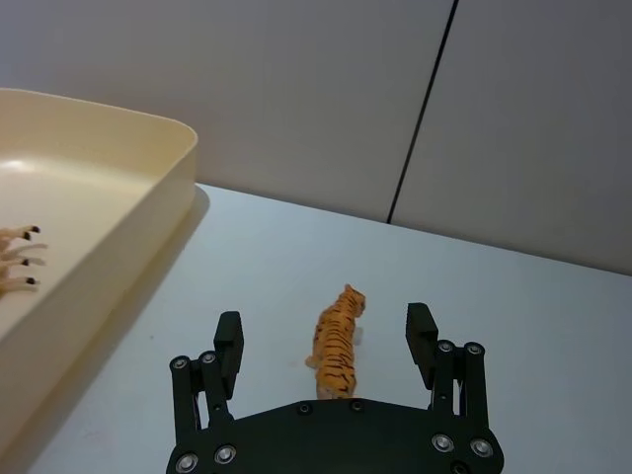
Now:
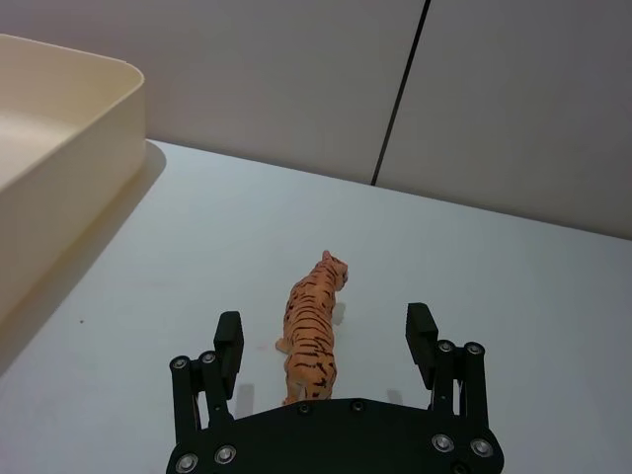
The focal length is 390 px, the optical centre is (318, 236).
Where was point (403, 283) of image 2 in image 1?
hidden
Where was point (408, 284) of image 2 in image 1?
hidden
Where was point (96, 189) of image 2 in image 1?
[159, 229]
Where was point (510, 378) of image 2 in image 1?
[506, 396]
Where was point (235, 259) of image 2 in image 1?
[270, 288]
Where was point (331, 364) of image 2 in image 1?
[352, 375]
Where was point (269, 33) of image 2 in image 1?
[300, 97]
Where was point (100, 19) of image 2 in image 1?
[161, 87]
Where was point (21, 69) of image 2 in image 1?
[97, 129]
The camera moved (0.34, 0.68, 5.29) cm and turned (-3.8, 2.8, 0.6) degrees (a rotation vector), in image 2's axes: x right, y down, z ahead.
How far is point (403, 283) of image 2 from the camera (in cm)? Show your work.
Match in image 1: hidden, so can't triangulate
Estimated depth ~ 30.4 cm
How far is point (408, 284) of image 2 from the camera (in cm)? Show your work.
Match in image 1: hidden, so can't triangulate
Estimated depth ~ 30.4 cm
